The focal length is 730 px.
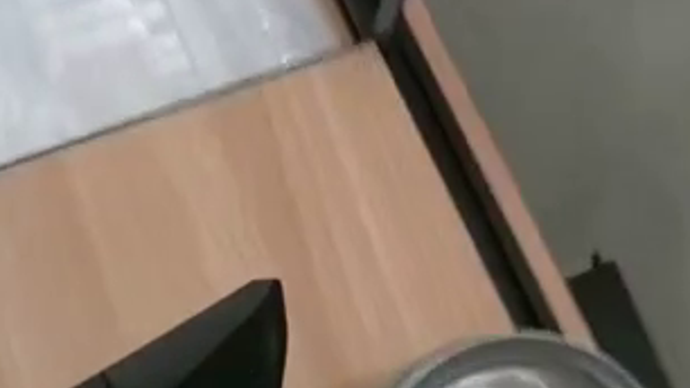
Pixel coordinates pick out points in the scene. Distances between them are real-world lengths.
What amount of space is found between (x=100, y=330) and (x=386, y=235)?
0.313 ft

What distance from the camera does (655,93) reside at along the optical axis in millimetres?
1299

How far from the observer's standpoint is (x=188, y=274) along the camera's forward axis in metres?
0.244

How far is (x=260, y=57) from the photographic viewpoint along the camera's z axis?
0.323m

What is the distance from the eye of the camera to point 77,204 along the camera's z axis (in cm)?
24.9

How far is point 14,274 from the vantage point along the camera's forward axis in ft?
0.789

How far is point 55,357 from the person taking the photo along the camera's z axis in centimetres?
23.3

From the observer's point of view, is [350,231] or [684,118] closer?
[350,231]

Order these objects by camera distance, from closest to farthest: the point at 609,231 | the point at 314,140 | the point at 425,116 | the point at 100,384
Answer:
the point at 100,384 → the point at 314,140 → the point at 425,116 → the point at 609,231

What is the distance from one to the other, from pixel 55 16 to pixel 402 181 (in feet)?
0.559

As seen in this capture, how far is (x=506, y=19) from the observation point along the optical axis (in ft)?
4.325

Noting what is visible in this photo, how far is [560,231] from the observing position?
121.1 cm

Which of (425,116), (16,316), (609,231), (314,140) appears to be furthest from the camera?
(609,231)

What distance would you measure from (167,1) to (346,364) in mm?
182

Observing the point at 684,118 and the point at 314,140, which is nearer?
the point at 314,140

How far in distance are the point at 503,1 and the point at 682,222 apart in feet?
1.683

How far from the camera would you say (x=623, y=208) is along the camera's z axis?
1.229 metres

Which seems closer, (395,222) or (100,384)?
(100,384)

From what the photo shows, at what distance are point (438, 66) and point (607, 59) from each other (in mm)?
1122

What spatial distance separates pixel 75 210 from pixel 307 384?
3.70 inches

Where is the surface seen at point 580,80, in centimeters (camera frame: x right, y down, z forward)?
(43.0, -20.8, 129.6)

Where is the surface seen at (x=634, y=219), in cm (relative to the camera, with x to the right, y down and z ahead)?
(50.4, 4.5, 122.3)

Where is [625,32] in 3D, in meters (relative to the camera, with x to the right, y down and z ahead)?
(0.531, -0.305, 1.332)
